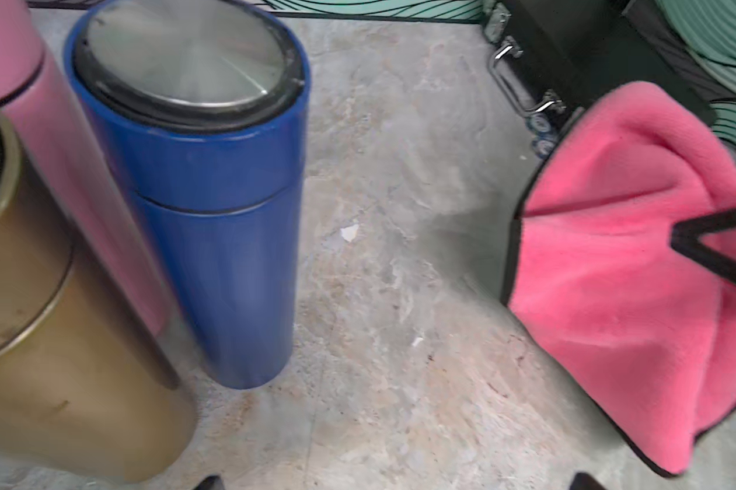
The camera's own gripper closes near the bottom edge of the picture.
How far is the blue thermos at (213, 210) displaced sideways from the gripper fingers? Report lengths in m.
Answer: Left by 0.057 m.
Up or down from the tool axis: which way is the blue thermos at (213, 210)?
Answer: Up.
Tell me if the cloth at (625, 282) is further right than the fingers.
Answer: Yes.
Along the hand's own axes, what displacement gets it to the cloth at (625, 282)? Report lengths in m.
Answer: Right by 0.163 m, down by 0.048 m, forward by 0.180 m.
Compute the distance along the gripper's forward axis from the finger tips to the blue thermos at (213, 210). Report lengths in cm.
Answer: 5.3 cm.
